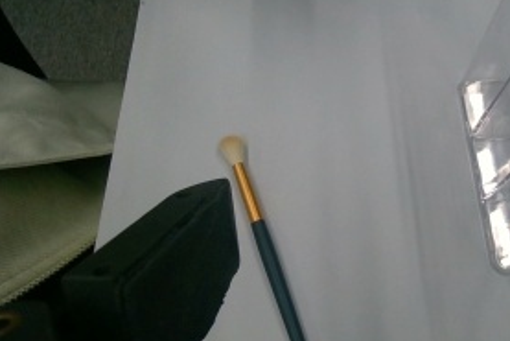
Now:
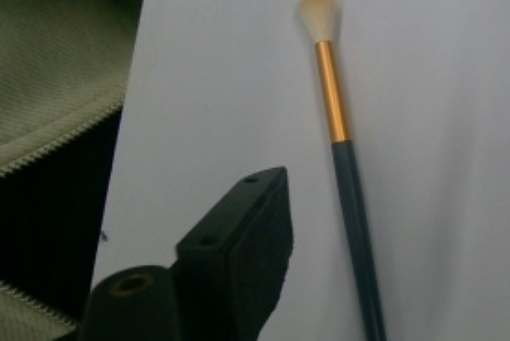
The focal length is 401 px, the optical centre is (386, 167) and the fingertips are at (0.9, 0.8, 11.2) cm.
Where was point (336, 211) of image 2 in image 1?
[259, 269]
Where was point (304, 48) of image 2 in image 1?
[225, 170]
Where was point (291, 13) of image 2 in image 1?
[215, 152]
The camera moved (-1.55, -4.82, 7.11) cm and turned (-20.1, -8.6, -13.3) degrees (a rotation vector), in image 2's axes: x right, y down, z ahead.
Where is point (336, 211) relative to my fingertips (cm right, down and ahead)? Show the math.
Same point in image 1: (259, 269)
Lens distortion: small
With the camera's turn undone = (259, 269) rotated by (20.1, 8.6, 13.3) degrees = (321, 103)
Shift in y = 103 − 211 = -108 px
Pixels from centre = 103 − 167 = -64 px
Depth = (focal length × move down − pixels from centre × move ahead) ÷ shift = (401 × (-4.82) − (-64) × 7.11) ÷ (-108) = (-1932.82 − (-455.04)) ÷ (-108) = -1477.78 ÷ (-108) = 13.7 cm
Right of the camera = (x − centre x) × depth ÷ focal length = (336 − 386) × 13.7 ÷ 401 = -1.7 cm
Down from the camera = (y − centre y) × depth ÷ focal length = (211 − 167) × 13.7 ÷ 401 = 1.5 cm
Offset = (right, down, depth) − fingertips = (-1.7, 1.5, 13.7) − (0.9, 0.8, 11.2) = (-2.6, 0.7, 2.5) cm
If I closed now, would that point be between the fingertips? no
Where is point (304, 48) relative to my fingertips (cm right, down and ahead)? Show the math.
Same point in image 1: (225, 170)
Lens distortion: small
With the camera's turn undone = (225, 170) rotated by (20.1, 8.6, 13.3) degrees = (302, -4)
Shift in y = -4 − 48 = -52 px
Pixels from centre = -4 − 167 = -171 px
Depth = (focal length × move down − pixels from centre × move ahead) ÷ shift = (401 × (-4.82) − (-171) × 7.11) ÷ (-52) = (-1932.82 − (-1215.81)) ÷ (-52) = -717.01 ÷ (-52) = 13.8 cm
Right of the camera = (x − centre x) × depth ÷ focal length = (304 − 386) × 13.8 ÷ 401 = -2.8 cm
Down from the camera = (y − centre y) × depth ÷ focal length = (48 − 167) × 13.8 ÷ 401 = -4.1 cm
Offset = (right, down, depth) − fingertips = (-2.8, -4.1, 13.8) − (0.9, 0.8, 11.2) = (-3.7, -4.9, 2.6) cm
If I closed now, would that point be between the fingertips? no
